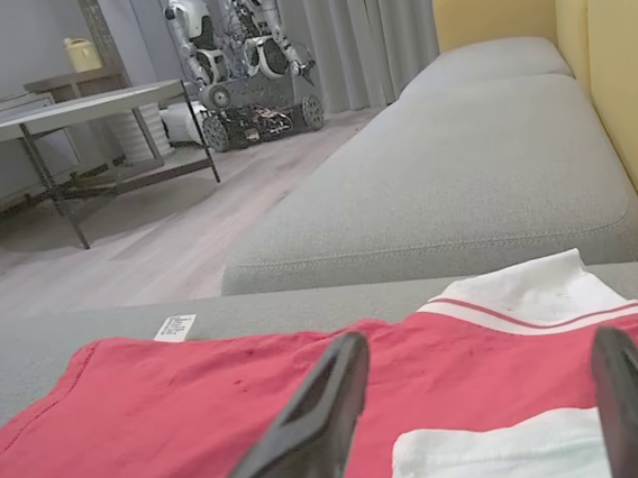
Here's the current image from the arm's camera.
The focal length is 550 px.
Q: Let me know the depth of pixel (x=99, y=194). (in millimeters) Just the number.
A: 2695
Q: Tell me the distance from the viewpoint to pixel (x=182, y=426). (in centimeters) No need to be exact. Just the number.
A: 36
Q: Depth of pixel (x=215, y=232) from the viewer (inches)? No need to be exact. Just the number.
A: 83
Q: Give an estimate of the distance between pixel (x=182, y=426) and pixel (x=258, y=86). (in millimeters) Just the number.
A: 3400
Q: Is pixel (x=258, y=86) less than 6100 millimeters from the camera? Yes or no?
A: yes
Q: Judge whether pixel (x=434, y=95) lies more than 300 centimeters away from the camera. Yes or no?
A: no
